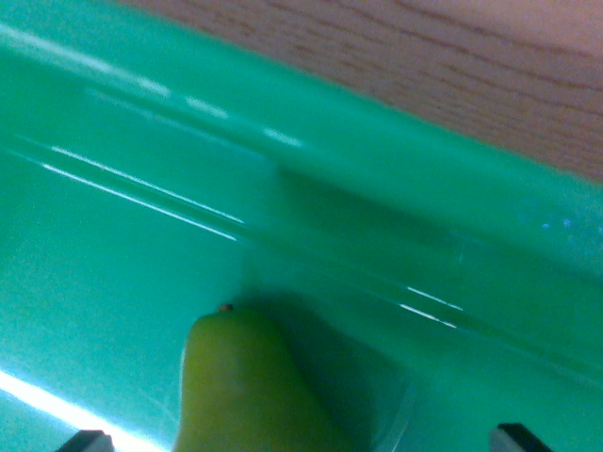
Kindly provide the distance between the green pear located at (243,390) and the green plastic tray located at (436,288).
7.7 cm
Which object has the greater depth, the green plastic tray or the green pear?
the green plastic tray
